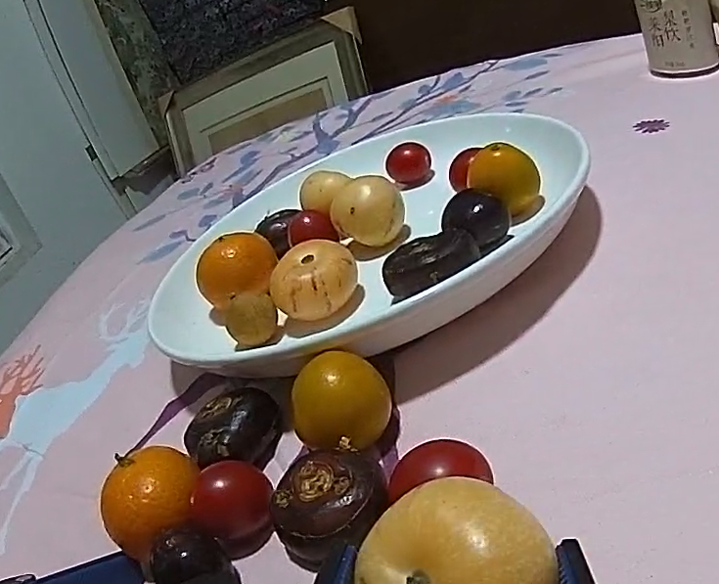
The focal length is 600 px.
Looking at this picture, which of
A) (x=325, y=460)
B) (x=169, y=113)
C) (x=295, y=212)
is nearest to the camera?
(x=325, y=460)

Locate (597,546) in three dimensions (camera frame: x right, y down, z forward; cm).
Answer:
(6.5, 6.9, 14.6)

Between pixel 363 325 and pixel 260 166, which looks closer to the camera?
pixel 363 325

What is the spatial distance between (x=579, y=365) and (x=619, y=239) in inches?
3.58

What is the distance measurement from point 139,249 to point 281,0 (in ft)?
4.013

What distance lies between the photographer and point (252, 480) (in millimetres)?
204

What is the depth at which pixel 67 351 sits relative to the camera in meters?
0.442

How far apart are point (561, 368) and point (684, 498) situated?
0.075m

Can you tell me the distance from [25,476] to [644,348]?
347mm

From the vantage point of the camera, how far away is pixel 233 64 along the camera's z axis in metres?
1.586

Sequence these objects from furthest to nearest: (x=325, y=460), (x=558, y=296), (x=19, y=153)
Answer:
1. (x=19, y=153)
2. (x=558, y=296)
3. (x=325, y=460)

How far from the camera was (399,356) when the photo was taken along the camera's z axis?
0.852ft

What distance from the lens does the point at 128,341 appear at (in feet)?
1.348

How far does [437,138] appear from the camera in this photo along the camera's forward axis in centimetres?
41.4

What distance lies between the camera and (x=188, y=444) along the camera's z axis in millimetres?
240

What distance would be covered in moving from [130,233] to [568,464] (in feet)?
1.954

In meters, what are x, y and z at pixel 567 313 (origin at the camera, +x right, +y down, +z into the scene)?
(0.085, 0.008, 0.238)

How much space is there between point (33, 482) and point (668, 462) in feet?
1.091

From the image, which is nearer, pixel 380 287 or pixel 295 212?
pixel 380 287

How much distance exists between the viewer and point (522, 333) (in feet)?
0.785

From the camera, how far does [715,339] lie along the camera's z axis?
19.0 cm

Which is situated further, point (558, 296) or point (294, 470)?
point (558, 296)

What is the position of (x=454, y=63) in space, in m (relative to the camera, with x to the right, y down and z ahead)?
(0.205, -0.553, 1.356)
